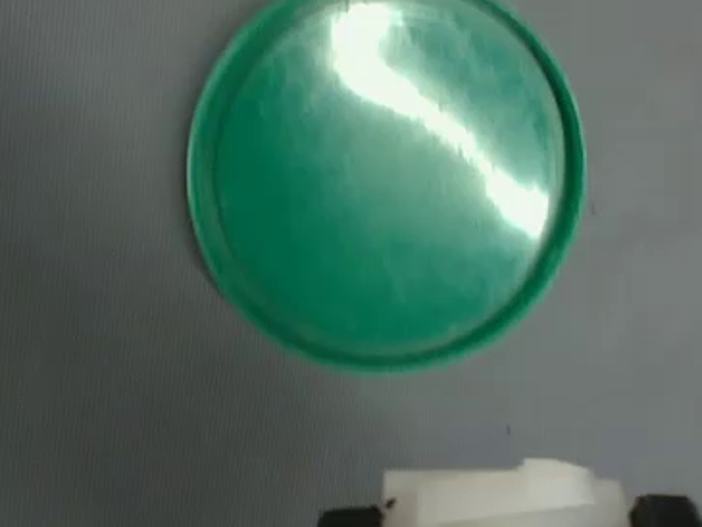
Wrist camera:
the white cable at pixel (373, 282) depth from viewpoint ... not in this picture
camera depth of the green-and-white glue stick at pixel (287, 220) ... not in the image
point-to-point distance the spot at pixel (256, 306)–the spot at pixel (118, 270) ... 3.1 centimetres
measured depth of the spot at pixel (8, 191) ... 25.5 centimetres
